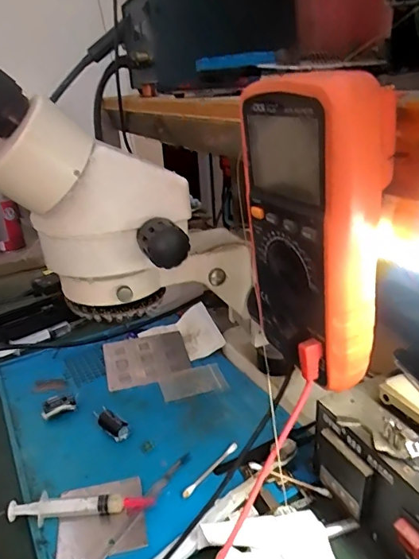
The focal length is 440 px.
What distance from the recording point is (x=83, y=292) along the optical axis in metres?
0.35

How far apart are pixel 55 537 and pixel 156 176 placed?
0.932 feet

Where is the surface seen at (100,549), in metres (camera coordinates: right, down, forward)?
(-0.081, 0.201, 0.324)

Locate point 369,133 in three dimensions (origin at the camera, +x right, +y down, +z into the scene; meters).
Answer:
(0.076, -0.069, 0.211)

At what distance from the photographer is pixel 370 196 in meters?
0.23

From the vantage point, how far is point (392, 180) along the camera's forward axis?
238 mm

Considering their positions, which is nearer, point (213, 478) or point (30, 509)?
point (30, 509)

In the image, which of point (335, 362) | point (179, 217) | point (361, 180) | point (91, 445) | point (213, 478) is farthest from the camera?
point (91, 445)

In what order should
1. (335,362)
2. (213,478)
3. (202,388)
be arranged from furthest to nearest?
(202,388) → (213,478) → (335,362)

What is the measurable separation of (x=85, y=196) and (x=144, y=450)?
24.7 centimetres

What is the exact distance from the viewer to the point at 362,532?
1.078ft

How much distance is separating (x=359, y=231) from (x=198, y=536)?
24.4cm

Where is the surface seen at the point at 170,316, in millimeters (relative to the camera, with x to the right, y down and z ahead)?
(-53, 50, 594)

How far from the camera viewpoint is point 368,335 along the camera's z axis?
26.1cm

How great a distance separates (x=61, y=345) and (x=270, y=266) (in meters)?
0.39

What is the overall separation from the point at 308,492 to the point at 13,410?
311 millimetres

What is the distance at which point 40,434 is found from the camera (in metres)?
0.44

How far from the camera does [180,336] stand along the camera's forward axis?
0.57 metres

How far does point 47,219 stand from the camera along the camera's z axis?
31.0 cm

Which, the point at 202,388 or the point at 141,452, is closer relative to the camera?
the point at 141,452

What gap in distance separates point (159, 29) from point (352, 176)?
0.50 m

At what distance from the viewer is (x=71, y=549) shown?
324mm

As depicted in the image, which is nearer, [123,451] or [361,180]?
[361,180]
